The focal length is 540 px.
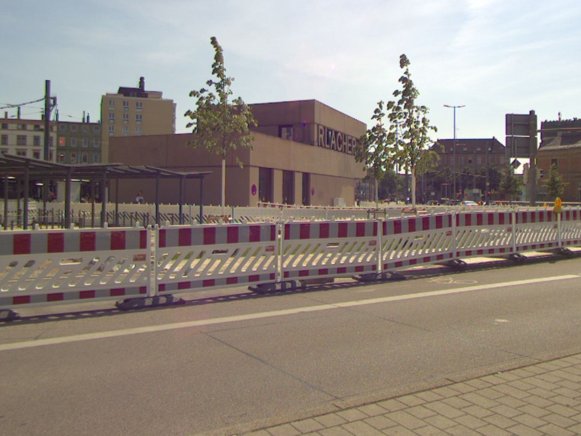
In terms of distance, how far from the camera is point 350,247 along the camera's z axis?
49.9 feet

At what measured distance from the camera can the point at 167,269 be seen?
10.4 m

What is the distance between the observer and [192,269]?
10320 millimetres

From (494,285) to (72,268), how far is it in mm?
8057

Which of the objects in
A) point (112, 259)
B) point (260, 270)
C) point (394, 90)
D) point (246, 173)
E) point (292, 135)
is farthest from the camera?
point (292, 135)

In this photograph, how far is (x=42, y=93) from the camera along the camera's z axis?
2661cm

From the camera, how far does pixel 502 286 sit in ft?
28.5

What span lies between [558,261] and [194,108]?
388 inches

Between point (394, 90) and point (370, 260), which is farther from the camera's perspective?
point (394, 90)

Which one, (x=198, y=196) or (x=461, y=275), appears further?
(x=198, y=196)

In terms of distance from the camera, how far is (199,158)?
91.6ft

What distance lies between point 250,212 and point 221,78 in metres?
9.36

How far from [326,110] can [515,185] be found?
52.0 metres

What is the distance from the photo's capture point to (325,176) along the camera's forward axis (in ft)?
123

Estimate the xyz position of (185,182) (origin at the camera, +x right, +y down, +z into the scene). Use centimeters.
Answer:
(-554, -181, 2822)

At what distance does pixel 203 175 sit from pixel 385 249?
15.8 metres

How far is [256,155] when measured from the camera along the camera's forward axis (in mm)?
27902

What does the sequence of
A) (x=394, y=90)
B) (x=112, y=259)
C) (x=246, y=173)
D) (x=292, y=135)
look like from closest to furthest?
(x=112, y=259)
(x=394, y=90)
(x=246, y=173)
(x=292, y=135)

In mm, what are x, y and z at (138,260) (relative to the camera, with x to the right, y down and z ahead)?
(-3254, 864, 11522)

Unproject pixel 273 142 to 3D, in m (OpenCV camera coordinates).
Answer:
(-0.96, -4.03, 29.77)

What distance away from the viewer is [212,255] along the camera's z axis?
13.3 meters

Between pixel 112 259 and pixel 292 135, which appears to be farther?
pixel 292 135

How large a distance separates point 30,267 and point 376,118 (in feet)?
52.0
